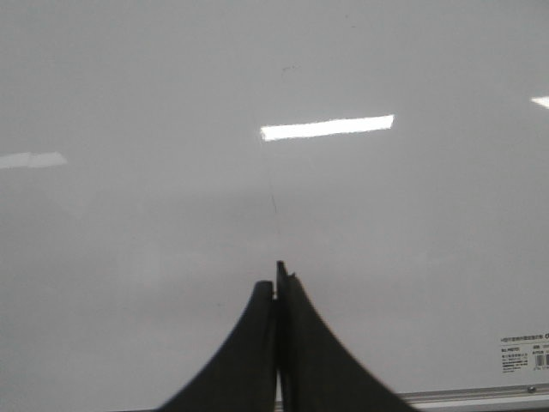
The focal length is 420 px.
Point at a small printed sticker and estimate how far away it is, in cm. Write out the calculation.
Pixel: (521, 352)
Edges: (524, 336), (526, 371)
Apparent size = √((526 - 524)² + (371 - 336)²) = 35 px
Physical size ≈ 2.6 cm
Depth = focal length × physical size / apparent size = 420 × 2.6 / 35 = 31.2 cm
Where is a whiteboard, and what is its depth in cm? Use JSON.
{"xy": [129, 257], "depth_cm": 31.4}
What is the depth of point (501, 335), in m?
0.31
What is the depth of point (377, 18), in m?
0.29
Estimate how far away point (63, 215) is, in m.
0.32
